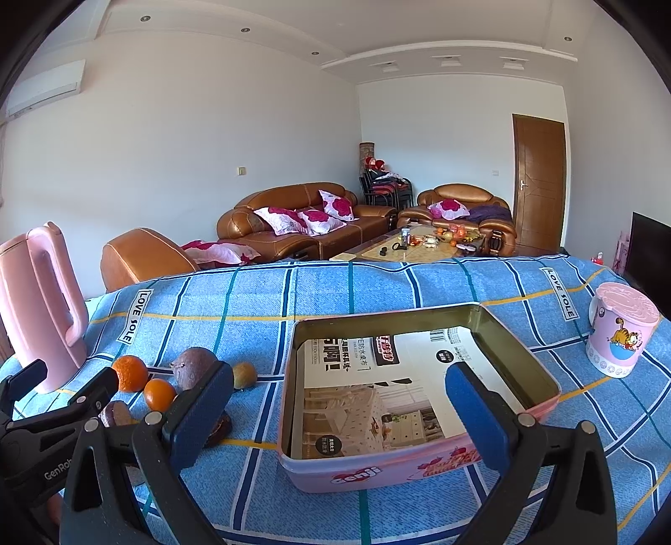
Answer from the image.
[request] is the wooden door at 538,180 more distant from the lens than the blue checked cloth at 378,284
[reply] Yes.
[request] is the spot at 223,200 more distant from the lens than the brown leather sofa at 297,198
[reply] No.
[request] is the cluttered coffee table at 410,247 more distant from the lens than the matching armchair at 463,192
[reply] No.
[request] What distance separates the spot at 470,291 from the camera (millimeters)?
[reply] 297 mm.
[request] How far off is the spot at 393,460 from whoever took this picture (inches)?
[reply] 4.5 in.
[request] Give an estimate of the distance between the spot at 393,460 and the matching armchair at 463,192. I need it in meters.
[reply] 3.819 m.
